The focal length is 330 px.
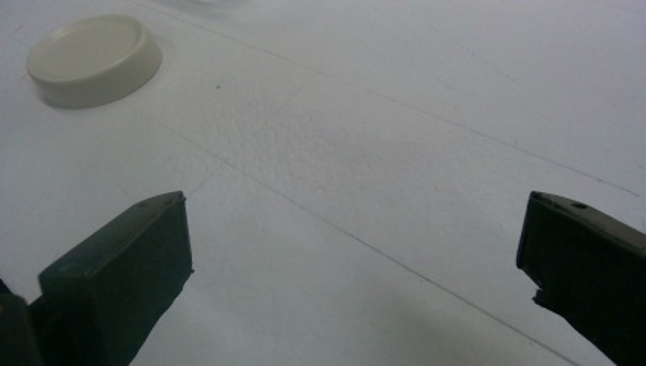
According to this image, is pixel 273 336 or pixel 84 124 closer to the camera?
pixel 273 336

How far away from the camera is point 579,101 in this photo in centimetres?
19.5

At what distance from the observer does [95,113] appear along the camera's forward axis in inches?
8.62

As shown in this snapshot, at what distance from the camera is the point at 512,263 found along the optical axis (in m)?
0.14

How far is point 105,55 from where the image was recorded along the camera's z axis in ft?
0.73

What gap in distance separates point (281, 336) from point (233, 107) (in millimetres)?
142

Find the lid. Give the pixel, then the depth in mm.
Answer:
(95, 60), 220 mm

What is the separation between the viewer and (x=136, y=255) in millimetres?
65

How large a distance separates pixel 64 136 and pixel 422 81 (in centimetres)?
23.2

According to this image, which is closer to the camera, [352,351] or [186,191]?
[352,351]

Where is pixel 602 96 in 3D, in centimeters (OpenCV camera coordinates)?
(16.7, -5.1, 19.6)

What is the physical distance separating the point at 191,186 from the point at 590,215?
0.555 feet

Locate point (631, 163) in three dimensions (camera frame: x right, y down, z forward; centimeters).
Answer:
(15.8, -1.0, 16.8)

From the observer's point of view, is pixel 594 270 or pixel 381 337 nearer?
pixel 594 270

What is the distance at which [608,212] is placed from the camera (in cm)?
15.3

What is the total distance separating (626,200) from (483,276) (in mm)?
83

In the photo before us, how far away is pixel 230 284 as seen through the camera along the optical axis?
14.8 cm

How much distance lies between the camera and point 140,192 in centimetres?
18.0
